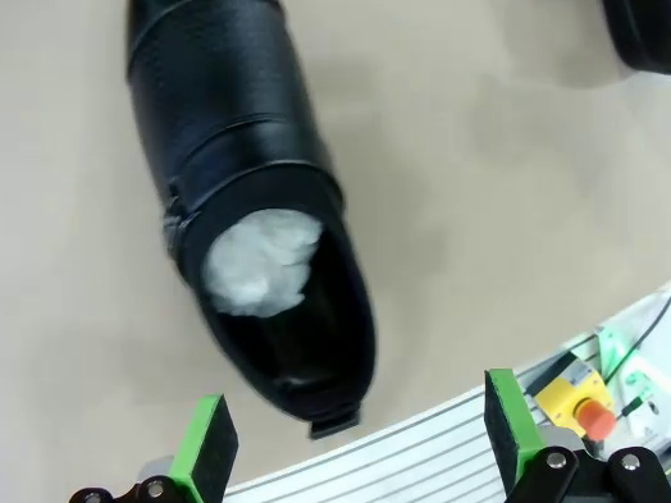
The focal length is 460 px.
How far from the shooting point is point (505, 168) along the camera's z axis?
27.9cm

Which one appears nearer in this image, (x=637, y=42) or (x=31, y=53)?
(x=31, y=53)

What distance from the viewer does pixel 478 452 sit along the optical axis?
0.515m

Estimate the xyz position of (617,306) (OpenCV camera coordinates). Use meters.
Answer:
(0.231, 0.044, 0.330)

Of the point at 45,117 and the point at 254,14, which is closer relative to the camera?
the point at 254,14

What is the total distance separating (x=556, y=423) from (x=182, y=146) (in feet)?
1.566

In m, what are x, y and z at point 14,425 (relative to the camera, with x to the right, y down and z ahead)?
(-0.238, 0.126, 0.267)

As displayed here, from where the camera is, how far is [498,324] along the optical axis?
310 mm

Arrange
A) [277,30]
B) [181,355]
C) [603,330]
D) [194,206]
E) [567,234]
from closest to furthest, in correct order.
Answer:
[194,206] < [277,30] < [181,355] < [567,234] < [603,330]

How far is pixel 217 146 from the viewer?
17.4cm

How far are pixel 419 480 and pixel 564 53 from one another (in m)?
0.483

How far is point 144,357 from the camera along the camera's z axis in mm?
272

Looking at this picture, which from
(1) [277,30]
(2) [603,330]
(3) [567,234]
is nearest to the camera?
(1) [277,30]

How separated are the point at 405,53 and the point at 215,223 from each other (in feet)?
0.511

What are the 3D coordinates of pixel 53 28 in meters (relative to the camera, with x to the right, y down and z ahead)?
(-0.163, -0.128, 0.210)

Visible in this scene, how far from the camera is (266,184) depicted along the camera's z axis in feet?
0.553

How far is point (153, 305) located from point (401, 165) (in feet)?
0.557

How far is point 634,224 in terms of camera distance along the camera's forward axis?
31.1cm

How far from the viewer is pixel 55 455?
0.279 m

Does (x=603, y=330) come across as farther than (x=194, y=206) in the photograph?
Yes

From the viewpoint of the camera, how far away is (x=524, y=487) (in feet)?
0.268

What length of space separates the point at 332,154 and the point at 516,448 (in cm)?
19.7

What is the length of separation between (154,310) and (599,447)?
58.8 centimetres
